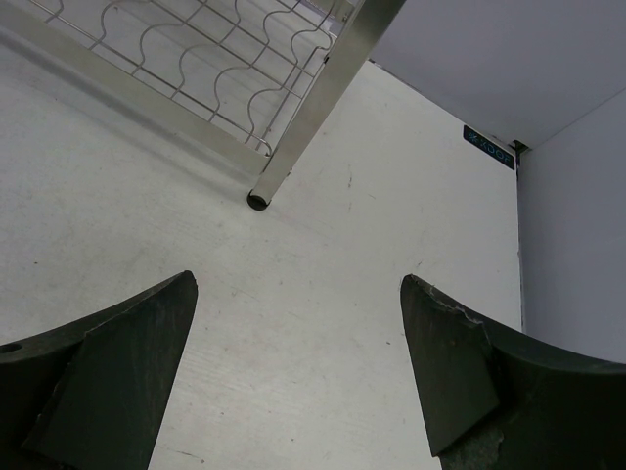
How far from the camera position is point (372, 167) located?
48.5 cm

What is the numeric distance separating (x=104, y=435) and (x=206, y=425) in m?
0.23

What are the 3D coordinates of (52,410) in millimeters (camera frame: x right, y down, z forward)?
(-47, 31, 68)

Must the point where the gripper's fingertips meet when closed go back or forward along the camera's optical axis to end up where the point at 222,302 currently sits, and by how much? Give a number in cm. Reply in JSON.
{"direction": "forward", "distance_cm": 18.7}

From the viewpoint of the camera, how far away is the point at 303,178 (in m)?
0.43

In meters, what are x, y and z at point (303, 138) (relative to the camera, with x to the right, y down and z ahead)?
(-0.008, -0.081, 0.304)

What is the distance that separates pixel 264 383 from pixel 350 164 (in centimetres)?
27.2

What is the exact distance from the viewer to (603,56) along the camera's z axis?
519 millimetres

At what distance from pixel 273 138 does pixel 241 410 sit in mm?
281

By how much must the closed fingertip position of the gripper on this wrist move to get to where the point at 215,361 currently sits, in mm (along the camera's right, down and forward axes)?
(-74, 83, 165)

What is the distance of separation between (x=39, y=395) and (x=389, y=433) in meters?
0.35

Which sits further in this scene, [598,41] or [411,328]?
[598,41]

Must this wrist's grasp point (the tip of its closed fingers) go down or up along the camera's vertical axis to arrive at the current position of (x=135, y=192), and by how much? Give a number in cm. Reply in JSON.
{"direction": "up", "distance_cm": 6.0}

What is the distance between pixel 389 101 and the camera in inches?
21.82

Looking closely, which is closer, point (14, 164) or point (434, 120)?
point (14, 164)

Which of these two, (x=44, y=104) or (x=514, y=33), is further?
(x=514, y=33)

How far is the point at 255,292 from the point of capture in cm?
35.4

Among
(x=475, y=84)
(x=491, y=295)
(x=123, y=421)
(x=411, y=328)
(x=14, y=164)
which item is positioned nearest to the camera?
(x=123, y=421)

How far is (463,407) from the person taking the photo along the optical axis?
0.294 ft

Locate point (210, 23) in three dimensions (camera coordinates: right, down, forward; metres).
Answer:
(-0.122, -0.260, 0.454)

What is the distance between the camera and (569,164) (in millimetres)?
582

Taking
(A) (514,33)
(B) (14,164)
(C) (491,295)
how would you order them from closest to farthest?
(B) (14,164) < (C) (491,295) < (A) (514,33)

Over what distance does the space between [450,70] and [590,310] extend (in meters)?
0.39

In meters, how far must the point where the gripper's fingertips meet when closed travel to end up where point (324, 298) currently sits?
0.24

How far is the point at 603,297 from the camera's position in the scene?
45.5 cm

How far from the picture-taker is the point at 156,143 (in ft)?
1.21

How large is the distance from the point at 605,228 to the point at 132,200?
1.834 feet
